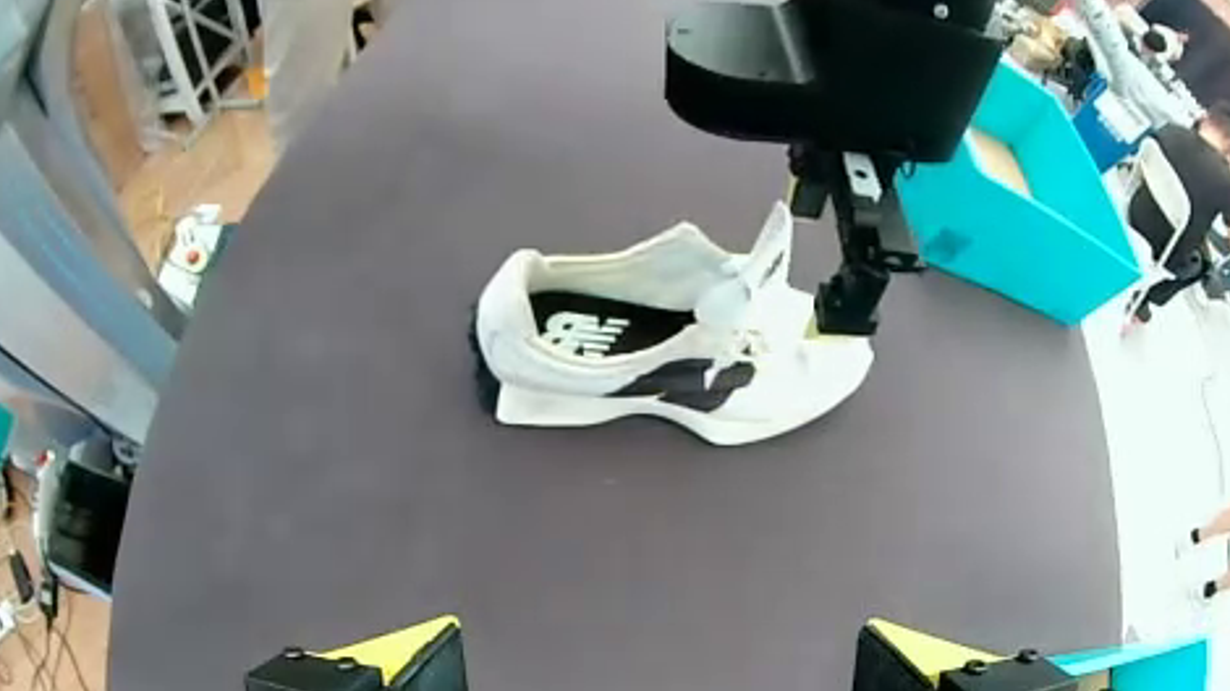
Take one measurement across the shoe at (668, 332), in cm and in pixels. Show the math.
True size ≈ 13.0 cm
Edge pixels: (652, 240), (685, 428)
Size in the image = sqrt((685 - 652)^2 + (428 - 240)^2) = 191 px
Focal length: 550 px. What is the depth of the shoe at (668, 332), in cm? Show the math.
Depth = focal length * true size / size in the image = 550 * 13.0 / 191 = 37.4 cm
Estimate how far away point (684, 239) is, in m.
0.322
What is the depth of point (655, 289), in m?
0.365
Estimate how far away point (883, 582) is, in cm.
39.6
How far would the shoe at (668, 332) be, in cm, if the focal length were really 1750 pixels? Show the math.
Depth = focal length * true size / size in the image = 1750 * 13.0 / 191 = 119.1 cm
